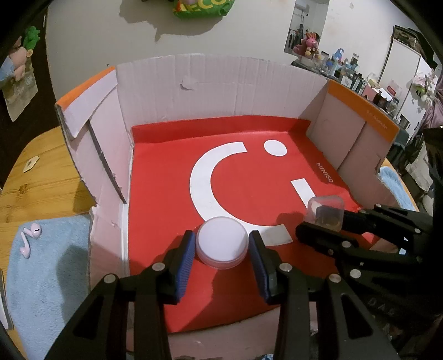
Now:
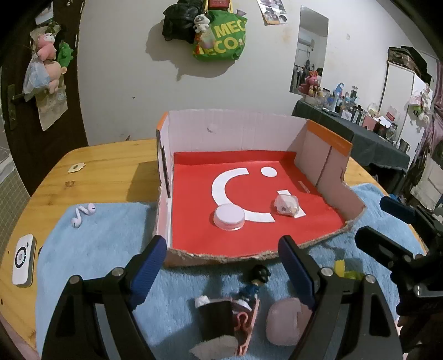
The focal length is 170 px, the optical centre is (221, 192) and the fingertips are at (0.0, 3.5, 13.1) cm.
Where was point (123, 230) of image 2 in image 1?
[70, 264]
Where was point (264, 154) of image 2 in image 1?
[267, 121]
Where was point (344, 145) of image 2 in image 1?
[386, 125]
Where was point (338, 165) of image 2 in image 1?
[374, 151]
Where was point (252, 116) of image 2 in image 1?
[252, 63]
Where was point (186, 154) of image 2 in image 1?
[151, 127]
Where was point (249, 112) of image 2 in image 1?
[247, 57]
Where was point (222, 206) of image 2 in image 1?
[208, 224]
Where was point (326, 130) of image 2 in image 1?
[359, 97]
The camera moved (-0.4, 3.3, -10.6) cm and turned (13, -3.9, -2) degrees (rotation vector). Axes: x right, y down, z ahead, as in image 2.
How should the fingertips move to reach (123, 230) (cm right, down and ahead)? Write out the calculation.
Same point in image 1: (70, 264)
Lens distortion: too large to triangulate
Depth ≈ 19.5 cm
Right of the camera ≈ -13.0 cm
Down from the camera ≈ 5.1 cm
Offset = (right, down, depth) - fingertips = (-13.0, 5.1, 19.5) - (0.0, 3.5, 13.1) = (-13.0, 1.6, 6.4) cm
Would closing now pinch that exact spot? no
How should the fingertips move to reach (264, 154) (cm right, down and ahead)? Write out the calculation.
Same point in image 1: (267, 121)
Lens distortion: too large to triangulate
Depth ≈ 33.7 cm
Right of the camera ≈ 8.7 cm
Down from the camera ≈ -7.8 cm
Offset = (right, down, depth) - fingertips = (8.7, -7.8, 33.7) - (0.0, 3.5, 13.1) = (8.7, -11.3, 20.6) cm
Would closing now pinch that exact spot? no
